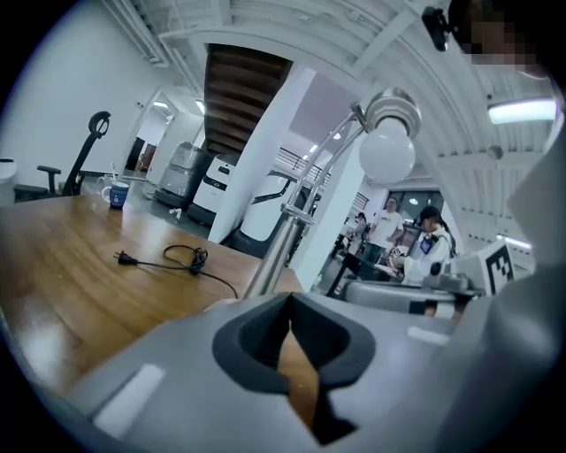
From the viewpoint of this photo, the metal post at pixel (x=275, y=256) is seventeen centimetres away.
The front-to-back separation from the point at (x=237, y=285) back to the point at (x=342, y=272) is ninety-nine centimetres.
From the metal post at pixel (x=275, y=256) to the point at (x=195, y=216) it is one hundred ninety-four centimetres.
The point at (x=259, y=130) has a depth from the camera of one hundred six centimetres.
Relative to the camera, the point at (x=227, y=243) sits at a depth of one hundred fifty centimetres.
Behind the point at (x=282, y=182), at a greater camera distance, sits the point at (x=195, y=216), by twenty-five centimetres.
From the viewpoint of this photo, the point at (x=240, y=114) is one hundred seventy-nine centimetres away.
